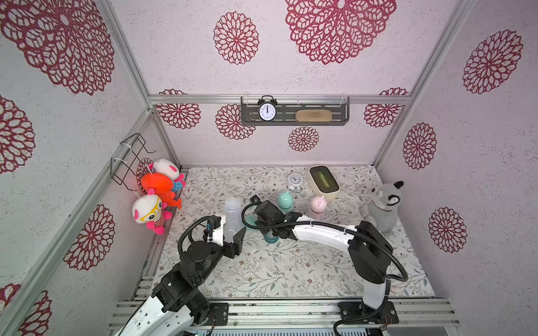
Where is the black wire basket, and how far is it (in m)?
(118, 168), 0.737 m
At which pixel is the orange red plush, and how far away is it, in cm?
(159, 182), 90.5 cm
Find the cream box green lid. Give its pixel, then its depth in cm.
(322, 182), 108.2 cm
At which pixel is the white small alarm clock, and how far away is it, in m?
(295, 180), 1.135 m
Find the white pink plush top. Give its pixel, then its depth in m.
(163, 166), 0.955 m
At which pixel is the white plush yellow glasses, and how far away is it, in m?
(148, 209), 0.808 m
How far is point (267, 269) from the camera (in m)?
0.865
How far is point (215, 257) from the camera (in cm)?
59.3
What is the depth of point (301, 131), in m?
1.116
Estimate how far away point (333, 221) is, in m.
1.030
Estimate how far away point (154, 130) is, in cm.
103.9
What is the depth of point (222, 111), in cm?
101.3
